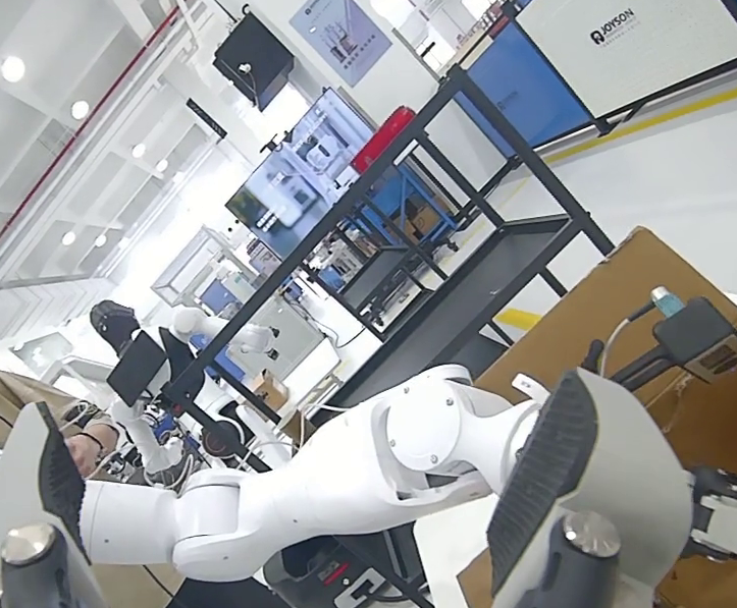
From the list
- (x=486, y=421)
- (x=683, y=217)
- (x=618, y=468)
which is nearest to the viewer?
(x=618, y=468)

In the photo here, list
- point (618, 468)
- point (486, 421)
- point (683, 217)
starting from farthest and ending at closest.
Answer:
point (683, 217) > point (486, 421) > point (618, 468)

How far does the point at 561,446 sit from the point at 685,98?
11.902 feet

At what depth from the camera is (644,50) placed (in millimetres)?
2927

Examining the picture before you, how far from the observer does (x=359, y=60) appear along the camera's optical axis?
386.0 cm

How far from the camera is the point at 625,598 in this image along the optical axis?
7.7 centimetres

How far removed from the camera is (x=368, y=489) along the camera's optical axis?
40.7 cm

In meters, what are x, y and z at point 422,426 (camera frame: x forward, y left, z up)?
(0.391, -0.039, -0.104)

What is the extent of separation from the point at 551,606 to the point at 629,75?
3.661 metres

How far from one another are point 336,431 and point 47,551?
392 millimetres

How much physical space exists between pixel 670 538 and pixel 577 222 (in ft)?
3.174

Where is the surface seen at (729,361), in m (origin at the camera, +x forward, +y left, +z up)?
(0.322, -0.222, -0.038)

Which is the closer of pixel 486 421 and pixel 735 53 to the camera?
pixel 486 421

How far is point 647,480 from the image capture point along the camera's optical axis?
3.17 inches

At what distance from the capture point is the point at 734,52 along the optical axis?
255.8cm

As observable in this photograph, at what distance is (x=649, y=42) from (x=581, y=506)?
3.448 meters

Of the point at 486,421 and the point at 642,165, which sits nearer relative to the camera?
the point at 486,421

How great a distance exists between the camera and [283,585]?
1.583m

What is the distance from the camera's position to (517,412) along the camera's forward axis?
0.361 m

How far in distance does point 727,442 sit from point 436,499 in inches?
11.80

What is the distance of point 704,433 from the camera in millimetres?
480

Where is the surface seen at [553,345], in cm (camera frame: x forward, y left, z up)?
(47.9, -16.8, -4.7)
